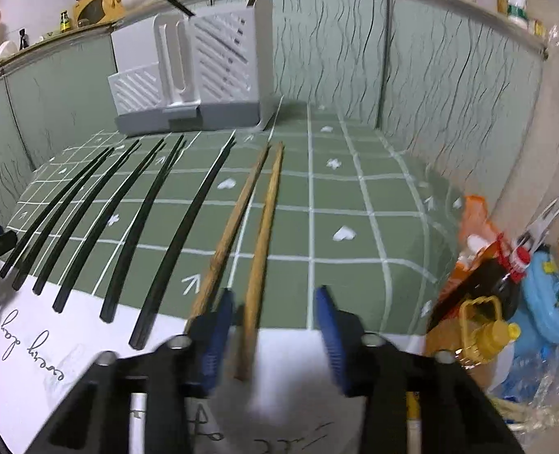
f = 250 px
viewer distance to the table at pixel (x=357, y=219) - 0.187 meters
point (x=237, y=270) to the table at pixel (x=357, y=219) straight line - 0.099 meters
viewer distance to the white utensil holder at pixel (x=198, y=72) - 0.257 meters
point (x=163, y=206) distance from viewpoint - 0.198 meters
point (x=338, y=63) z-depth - 0.499 meters
